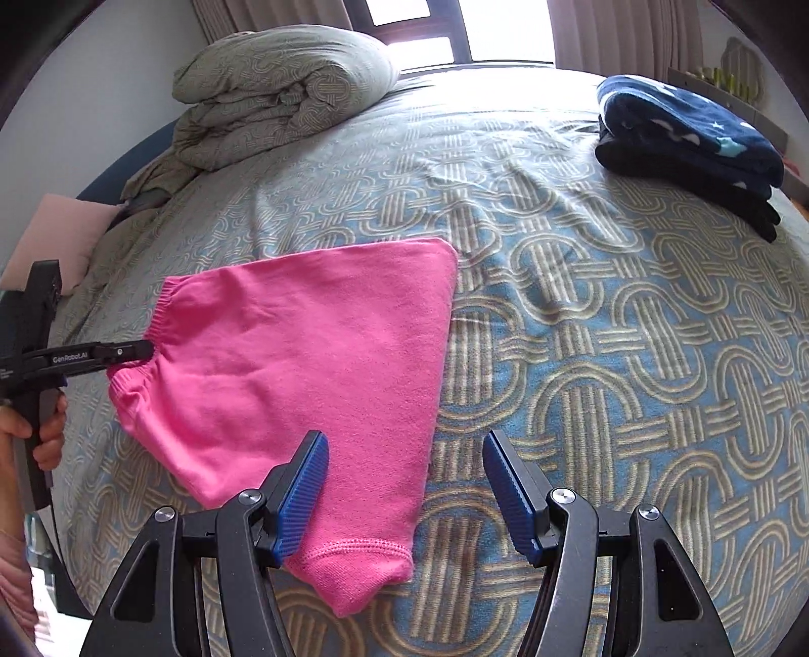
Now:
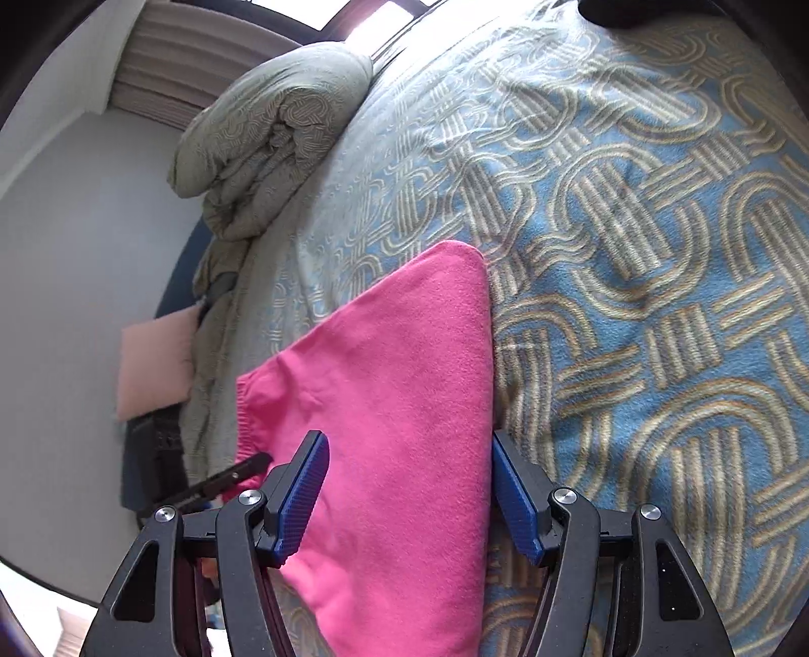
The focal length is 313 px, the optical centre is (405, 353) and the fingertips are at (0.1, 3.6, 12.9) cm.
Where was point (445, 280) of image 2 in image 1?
[436, 259]
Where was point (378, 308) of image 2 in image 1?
[368, 258]
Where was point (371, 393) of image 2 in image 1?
[343, 314]
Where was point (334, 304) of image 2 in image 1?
[292, 252]
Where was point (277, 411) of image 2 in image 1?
[203, 317]
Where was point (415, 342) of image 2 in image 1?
[402, 287]
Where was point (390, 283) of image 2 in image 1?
[384, 246]
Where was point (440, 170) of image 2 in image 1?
[433, 196]
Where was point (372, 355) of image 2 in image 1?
[353, 288]
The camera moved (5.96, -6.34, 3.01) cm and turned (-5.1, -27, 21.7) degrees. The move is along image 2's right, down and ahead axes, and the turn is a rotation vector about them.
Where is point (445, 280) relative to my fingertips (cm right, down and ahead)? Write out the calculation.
In image 1: (436, 259)
Lens distortion: small
Corrected for the turn = (436, 259) rotated by (5.1, 27, -21.7) degrees = (551, 174)
Disparity in x = 551 − 445 = 106 px
Pixels from centre = 551 − 405 = 146 px
Depth = (focal length × move right − pixels from centre × move ahead) / disparity = (313 × 5.96 − 146 × 3.01) / 106 = (1865.48 − 439.46) / 106 = 1426.02 / 106 = 13.5 cm
Right of the camera = (x − centre x) × depth / focal length = (445 − 405) × 13.5 / 313 = 1.7 cm
Down from the camera = (y − centre y) × depth / focal length = (280 − 353) × 13.5 / 313 = -3.1 cm
Offset = (right, down, depth) − fingertips = (1.7, -3.1, 13.5) − (0.1, 3.6, 12.9) = (1.6, -6.7, 0.6) cm
Would closing now pinch that exact spot? no
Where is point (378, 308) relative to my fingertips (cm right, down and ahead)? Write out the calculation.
In image 1: (368, 258)
Lens distortion: small
Corrected for the turn = (368, 258) rotated by (5.1, 27, -21.7) degrees = (476, 216)
Disparity in x = 476 − 378 = 98 px
Pixels from centre = 476 − 405 = 71 px
Depth = (focal length × move right − pixels from centre × move ahead) / disparity = (313 × 5.96 − 71 × 3.01) / 98 = (1865.48 − 213.71) / 98 = 1651.77 / 98 = 16.9 cm
Right of the camera = (x − centre x) × depth / focal length = (378 − 405) × 16.9 / 313 = -1.5 cm
Down from the camera = (y − centre y) × depth / focal length = (308 − 353) × 16.9 / 313 = -2.4 cm
Offset = (right, down, depth) − fingertips = (-1.5, -2.4, 16.9) − (0.1, 3.6, 12.9) = (-1.6, -6.0, 4.0) cm
Would closing now pinch that exact spot? no
